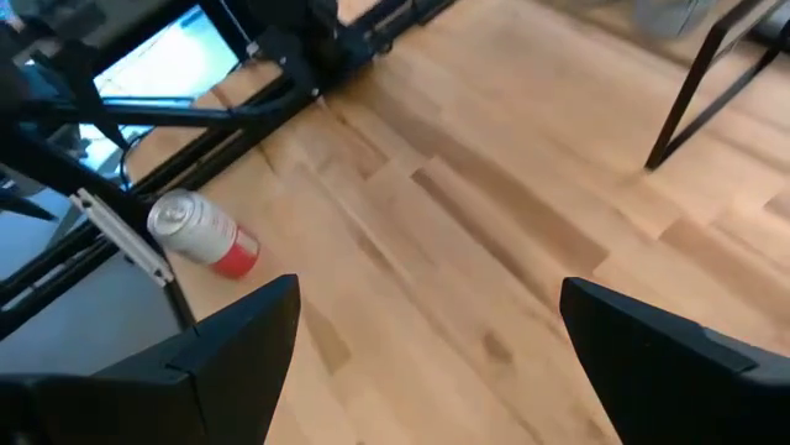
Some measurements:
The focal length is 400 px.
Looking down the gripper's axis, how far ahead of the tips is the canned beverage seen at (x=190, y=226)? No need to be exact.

28 cm more.

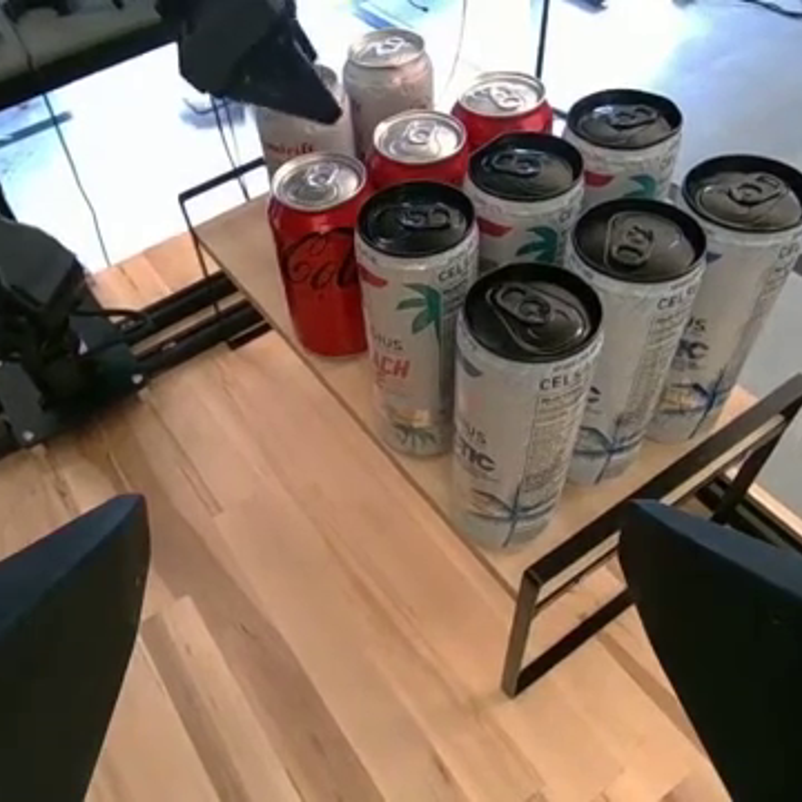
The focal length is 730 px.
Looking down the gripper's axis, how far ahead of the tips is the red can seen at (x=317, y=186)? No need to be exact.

33 cm more.

